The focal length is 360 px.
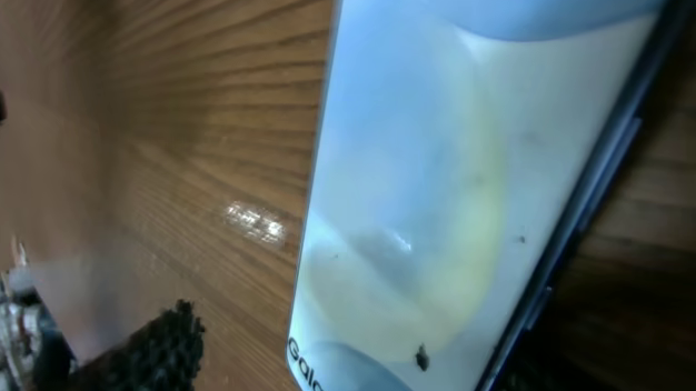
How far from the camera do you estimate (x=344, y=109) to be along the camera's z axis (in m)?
0.103

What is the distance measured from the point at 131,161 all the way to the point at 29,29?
22.2 centimetres

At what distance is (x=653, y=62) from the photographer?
6.5cm

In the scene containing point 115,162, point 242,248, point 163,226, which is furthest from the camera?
point 115,162

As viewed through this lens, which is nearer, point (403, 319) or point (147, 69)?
point (403, 319)

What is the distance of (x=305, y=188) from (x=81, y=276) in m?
0.416

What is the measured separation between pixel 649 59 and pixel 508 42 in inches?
0.94

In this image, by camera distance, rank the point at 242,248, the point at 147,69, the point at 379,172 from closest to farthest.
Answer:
the point at 379,172 < the point at 242,248 < the point at 147,69

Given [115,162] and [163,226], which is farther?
[115,162]

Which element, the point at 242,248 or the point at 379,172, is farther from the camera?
the point at 242,248

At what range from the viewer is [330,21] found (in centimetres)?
10.9

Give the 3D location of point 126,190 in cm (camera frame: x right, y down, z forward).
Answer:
(-15.9, -0.4, 25.5)

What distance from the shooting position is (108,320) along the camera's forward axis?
373 millimetres

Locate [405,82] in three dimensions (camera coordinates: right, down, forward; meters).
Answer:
(0.014, -0.028, 0.089)

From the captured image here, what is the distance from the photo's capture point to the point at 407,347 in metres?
0.104

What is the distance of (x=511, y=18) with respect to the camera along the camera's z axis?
0.071 m

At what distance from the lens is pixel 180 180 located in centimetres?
19.6

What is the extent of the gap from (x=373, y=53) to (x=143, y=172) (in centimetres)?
19.3

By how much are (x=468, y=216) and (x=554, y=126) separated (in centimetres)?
2.6

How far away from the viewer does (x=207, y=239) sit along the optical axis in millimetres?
191

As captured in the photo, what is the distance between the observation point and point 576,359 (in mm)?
85

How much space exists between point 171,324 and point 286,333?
3.59 inches

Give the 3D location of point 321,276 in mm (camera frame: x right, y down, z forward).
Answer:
(-9, 27, 123)
